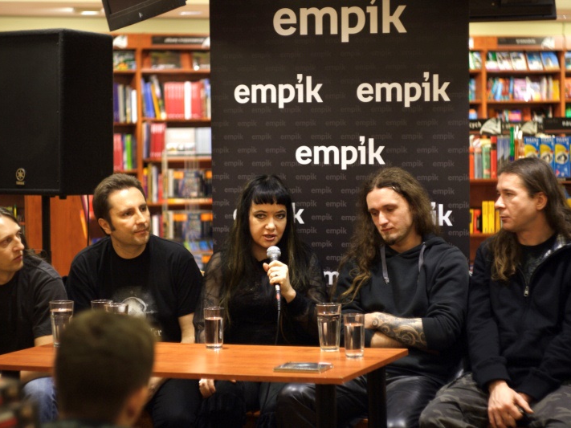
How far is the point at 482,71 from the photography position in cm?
804

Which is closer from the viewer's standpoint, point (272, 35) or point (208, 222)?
point (272, 35)

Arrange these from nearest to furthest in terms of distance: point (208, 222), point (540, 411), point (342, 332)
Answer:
point (540, 411)
point (342, 332)
point (208, 222)

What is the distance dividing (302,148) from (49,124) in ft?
3.72

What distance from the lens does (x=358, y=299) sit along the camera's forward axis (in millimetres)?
3240

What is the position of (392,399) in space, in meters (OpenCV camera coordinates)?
(0.38, 0.66, 2.91)

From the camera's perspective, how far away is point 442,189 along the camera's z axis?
3616 millimetres

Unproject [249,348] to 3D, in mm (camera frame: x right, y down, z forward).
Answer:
(-123, 458, 2764)

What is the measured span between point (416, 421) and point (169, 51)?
231 inches

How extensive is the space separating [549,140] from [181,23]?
4.36 metres

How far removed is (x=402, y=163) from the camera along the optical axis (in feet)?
11.9

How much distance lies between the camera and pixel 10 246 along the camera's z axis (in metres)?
3.16

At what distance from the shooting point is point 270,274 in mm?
2832

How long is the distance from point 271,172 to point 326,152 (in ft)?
0.87

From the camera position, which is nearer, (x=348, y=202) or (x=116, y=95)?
(x=348, y=202)

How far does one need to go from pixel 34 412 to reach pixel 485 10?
3822 mm

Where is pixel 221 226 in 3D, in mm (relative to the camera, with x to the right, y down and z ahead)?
(-295, 59, 3734)

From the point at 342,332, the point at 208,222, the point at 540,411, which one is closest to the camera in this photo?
the point at 540,411

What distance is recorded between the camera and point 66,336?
124cm

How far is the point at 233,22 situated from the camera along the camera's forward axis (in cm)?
372

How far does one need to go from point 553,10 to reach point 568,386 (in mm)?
2241

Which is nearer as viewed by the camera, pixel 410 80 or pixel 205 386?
pixel 205 386

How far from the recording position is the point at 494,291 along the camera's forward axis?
9.98ft
